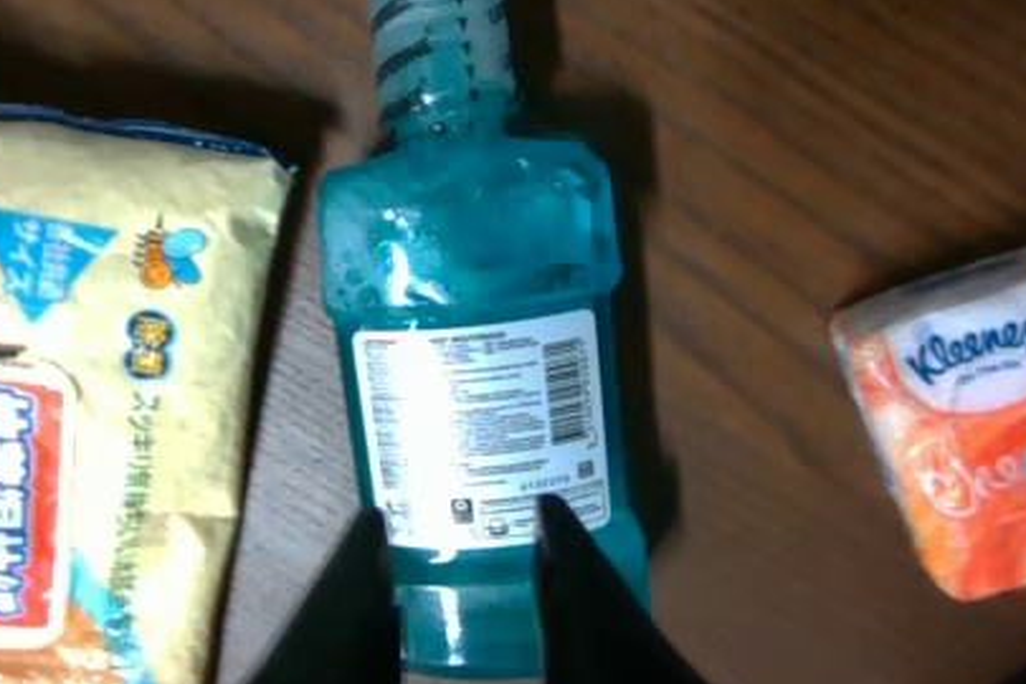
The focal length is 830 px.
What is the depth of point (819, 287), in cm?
21.3
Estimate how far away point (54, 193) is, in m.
0.203
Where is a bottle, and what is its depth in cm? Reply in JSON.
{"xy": [467, 274], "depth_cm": 18.3}
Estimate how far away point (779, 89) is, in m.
0.205
